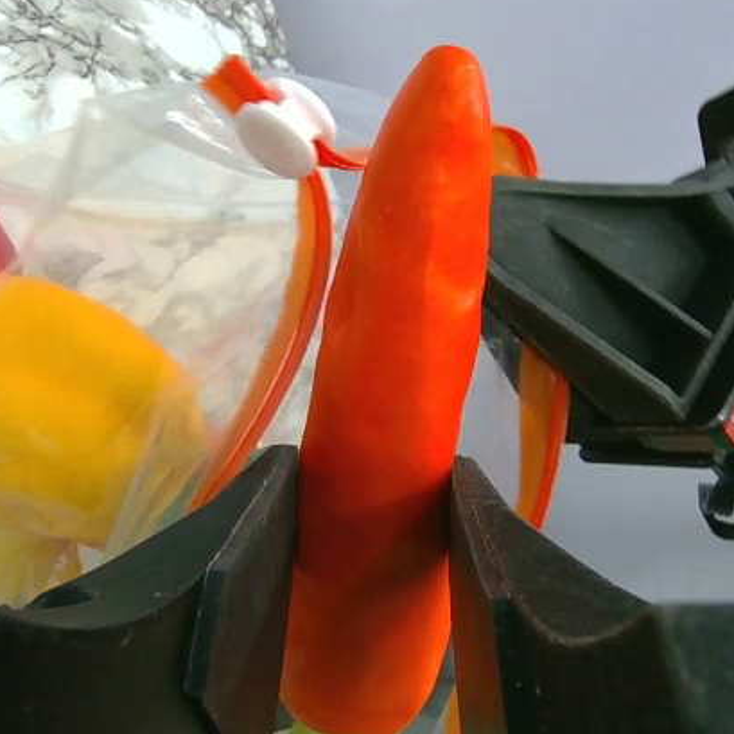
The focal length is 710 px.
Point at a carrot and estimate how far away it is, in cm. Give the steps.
Pixel: (367, 645)
Opposite edges: (307, 419), (459, 434)
Size in the image = sqrt((459 - 307)^2 + (434 - 419)^2) = 153 px
Real size: about 2.9 cm
Distance from the camera = focal length * real size / size in the image = 710 * 2.9 / 153 = 13.5 cm
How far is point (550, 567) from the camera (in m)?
0.085
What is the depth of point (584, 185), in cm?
17.5
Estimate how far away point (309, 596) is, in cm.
13.9
